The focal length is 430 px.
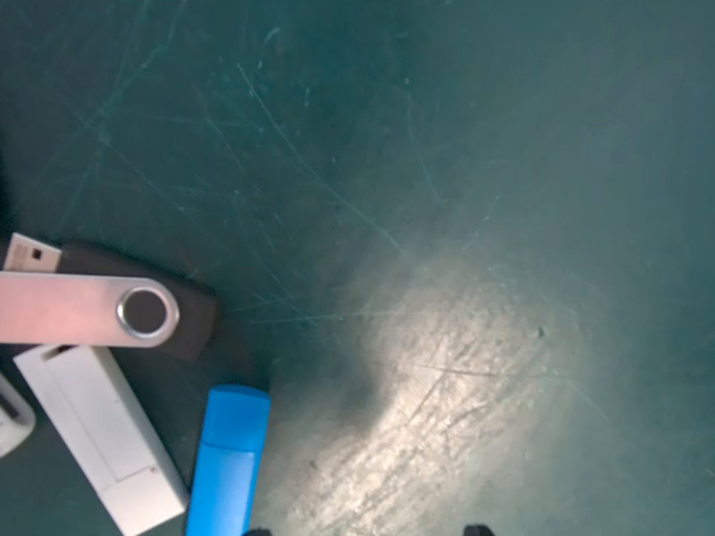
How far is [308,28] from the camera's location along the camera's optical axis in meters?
0.11

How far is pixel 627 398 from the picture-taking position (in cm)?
14.0

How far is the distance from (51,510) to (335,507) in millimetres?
82

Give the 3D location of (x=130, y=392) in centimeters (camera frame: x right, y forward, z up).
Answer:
(-6.2, 11.9, -3.2)

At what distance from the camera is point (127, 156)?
0.11 m

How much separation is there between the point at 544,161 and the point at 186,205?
0.10 meters

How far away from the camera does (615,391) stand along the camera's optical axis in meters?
0.14

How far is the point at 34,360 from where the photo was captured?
112mm

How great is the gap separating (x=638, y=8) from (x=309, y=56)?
9.6cm

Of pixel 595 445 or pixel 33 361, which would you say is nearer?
pixel 33 361

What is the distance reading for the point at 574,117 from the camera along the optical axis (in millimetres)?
125

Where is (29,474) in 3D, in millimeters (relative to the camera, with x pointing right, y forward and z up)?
(-92, 122, -55)

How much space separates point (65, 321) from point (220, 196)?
4.8 cm

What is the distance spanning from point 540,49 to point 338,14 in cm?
5.8

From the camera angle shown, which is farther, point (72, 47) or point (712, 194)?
point (712, 194)

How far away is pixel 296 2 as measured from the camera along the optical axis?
0.11 metres

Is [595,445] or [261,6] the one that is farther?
[595,445]

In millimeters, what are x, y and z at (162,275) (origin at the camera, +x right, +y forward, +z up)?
(-51, 113, -2)

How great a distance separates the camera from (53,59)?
0.11 meters

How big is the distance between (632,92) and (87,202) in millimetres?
157

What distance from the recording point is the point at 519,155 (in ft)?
0.41
